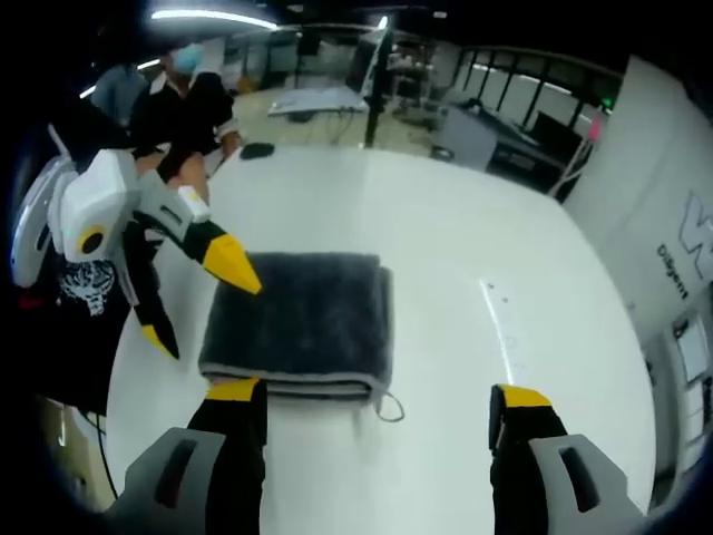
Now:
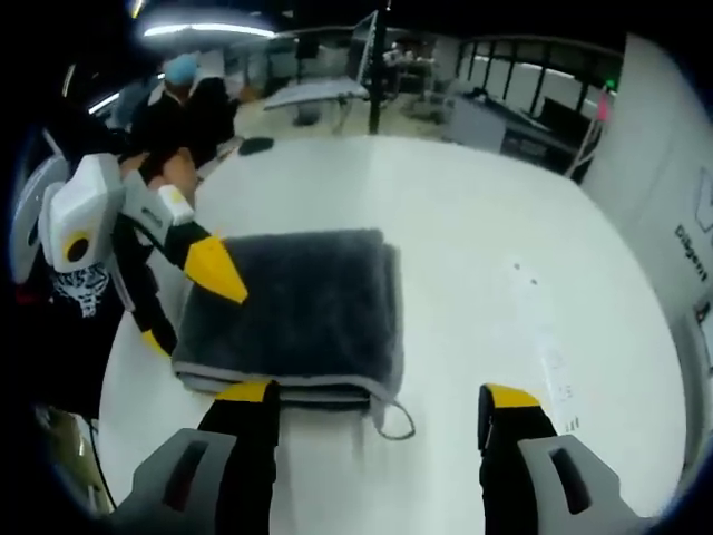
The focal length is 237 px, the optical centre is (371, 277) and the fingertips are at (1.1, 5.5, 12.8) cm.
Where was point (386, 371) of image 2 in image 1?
[382, 369]
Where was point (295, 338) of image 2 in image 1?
[309, 343]
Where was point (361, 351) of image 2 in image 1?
[362, 354]
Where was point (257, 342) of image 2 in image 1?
[277, 346]
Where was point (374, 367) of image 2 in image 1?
[373, 366]
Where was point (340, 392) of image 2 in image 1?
[347, 386]
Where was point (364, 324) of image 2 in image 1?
[365, 333]
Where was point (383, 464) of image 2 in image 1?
[378, 444]
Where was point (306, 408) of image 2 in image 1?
[316, 399]
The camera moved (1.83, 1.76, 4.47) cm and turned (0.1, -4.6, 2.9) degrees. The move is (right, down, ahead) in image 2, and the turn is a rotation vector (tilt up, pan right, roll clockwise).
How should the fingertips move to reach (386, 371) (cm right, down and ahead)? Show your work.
Same point in image 1: (382, 369)
Lens distortion: small
Corrected for the turn = (382, 369) rotated by (-0.1, 4.6, -2.9) degrees = (406, 369)
Shift in x = 406 − 386 = 20 px
Pixels from centre = 406 − 371 = 35 px
Depth = (focal length × move right − pixels from centre × move ahead) / shift = (237 × 1.83 − 35 × 4.47) / 20 = (433.71 − 156.45) / 20 = 277.26 / 20 = 13.9 cm
Right of the camera ≈ 1.0 cm
Down from the camera ≈ 5.8 cm
Offset = (right, down, depth) − fingertips = (1.0, 5.8, 13.9) − (1.1, 5.5, 12.8) = (-0.1, 0.3, 1.1) cm
Between the fingers? maybe
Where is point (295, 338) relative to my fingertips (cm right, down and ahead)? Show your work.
Same point in image 1: (309, 343)
Lens distortion: small
Corrected for the turn = (309, 343) rotated by (-0.1, 4.6, -2.9) degrees = (332, 345)
Shift in x = 332 − 295 = 37 px
Pixels from centre = 332 − 371 = -39 px
Depth = (focal length × move right − pixels from centre × move ahead) / shift = (237 × 1.83 − (-39) × 4.47) / 37 = (433.71 − (-174.33)) / 37 = 608.04 / 37 = 16.4 cm
Right of the camera ≈ -5.6 cm
Down from the camera ≈ 4.4 cm
Offset = (right, down, depth) − fingertips = (-5.6, 4.4, 16.4) − (1.1, 5.5, 12.8) = (-6.7, -1.1, 3.6) cm
Between the fingers? no
